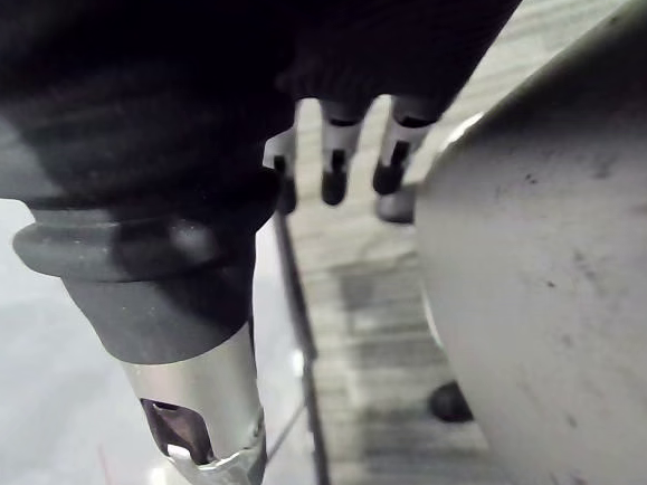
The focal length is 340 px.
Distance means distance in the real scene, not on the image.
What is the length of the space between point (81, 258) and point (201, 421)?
49mm

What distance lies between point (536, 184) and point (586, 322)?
33mm

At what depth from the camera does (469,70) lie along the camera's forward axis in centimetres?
9.8

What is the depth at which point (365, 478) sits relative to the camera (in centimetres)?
61.9

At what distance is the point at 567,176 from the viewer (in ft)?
0.26

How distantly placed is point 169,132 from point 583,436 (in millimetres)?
112

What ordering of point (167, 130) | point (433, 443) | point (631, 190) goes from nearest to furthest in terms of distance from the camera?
1. point (167, 130)
2. point (631, 190)
3. point (433, 443)

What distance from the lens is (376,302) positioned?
60.8cm

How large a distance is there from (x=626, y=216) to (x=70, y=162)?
0.09 metres

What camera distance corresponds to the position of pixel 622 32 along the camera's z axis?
0.07 metres

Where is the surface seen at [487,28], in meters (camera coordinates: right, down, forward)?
(0.036, -0.047, 0.077)

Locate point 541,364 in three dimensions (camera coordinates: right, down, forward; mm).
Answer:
(56, 32, 89)

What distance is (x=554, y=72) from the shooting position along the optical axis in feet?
0.27

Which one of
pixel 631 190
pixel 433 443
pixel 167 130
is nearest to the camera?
pixel 167 130

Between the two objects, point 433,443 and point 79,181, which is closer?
point 79,181

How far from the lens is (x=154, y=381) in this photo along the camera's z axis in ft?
0.22

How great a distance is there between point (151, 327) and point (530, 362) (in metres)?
0.09

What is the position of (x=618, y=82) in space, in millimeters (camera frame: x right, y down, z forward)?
(64, -35, 75)

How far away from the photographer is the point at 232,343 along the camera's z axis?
0.07 metres

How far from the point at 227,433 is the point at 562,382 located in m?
0.08

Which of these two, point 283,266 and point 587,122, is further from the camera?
point 283,266

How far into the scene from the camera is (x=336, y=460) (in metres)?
0.63

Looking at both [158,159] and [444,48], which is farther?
[444,48]
